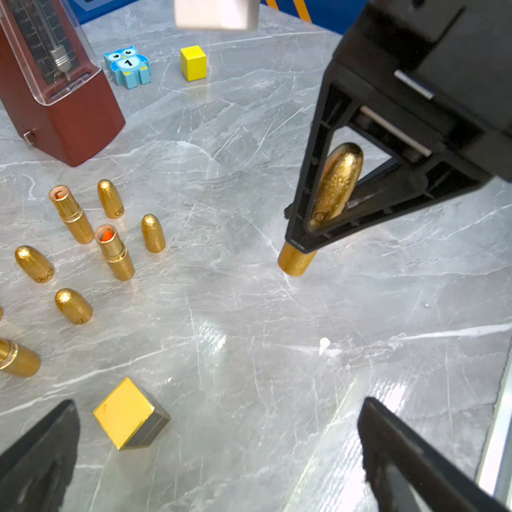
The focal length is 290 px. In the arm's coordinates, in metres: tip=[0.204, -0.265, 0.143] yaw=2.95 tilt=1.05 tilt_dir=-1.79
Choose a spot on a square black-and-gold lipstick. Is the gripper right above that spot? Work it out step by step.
Square black-and-gold lipstick: pixel (125, 414)
Where the gripper would land: (213, 434)
Error right in the image ≈ -0.046 m
Error up in the image ≈ 0.005 m
Image right, in the arm's axes = (cos(yaw), sin(yaw)) = (cos(2.95), sin(2.95)) = (-0.982, 0.190)
Image up, in the arm's axes = (-sin(yaw), cos(yaw)) = (-0.190, -0.982)
Move = error right × image right + error up × image up = -0.046 × (-0.982, 0.190) + 0.005 × (-0.190, -0.982) = (0.044, -0.014) m
New position = tip + move = (0.204, -0.265) + (0.044, -0.014) = (0.248, -0.279) m
Distance to move = √(0.044² + (-0.014)²) = 0.046 m
Lined up (within 0.02 m)? 0.046 ≥ 0.02, so no
